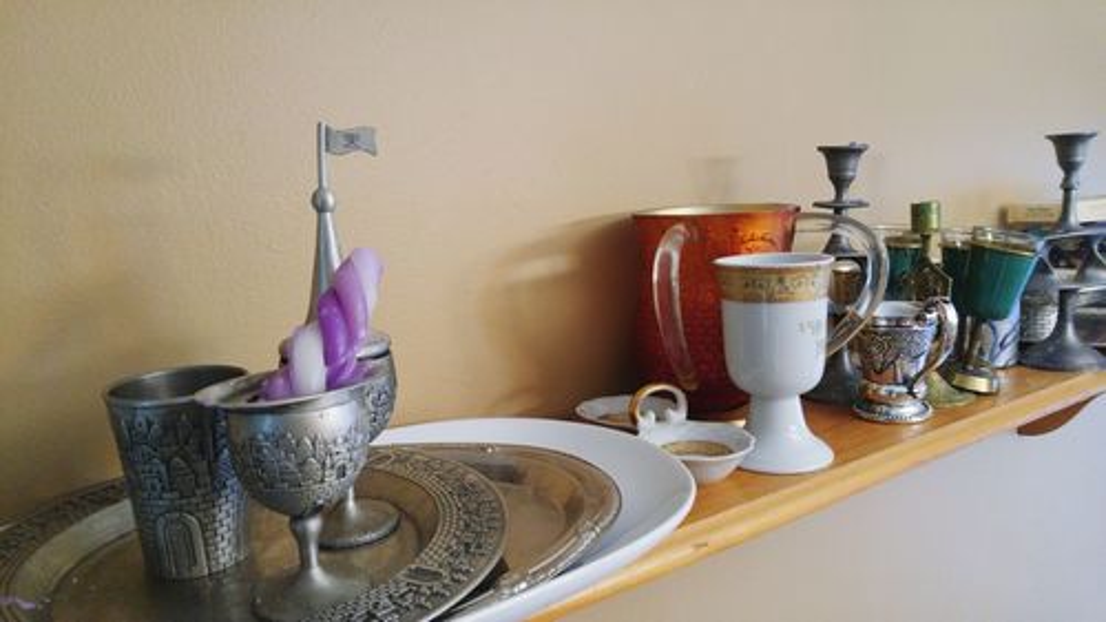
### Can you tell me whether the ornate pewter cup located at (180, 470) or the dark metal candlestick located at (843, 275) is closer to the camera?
The ornate pewter cup

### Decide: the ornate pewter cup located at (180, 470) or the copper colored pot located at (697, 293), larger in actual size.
The copper colored pot

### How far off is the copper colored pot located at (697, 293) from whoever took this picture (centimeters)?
65.7cm

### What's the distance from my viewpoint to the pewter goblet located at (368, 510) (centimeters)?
50.6cm

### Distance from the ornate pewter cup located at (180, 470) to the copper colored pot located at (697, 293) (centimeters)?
35.6cm

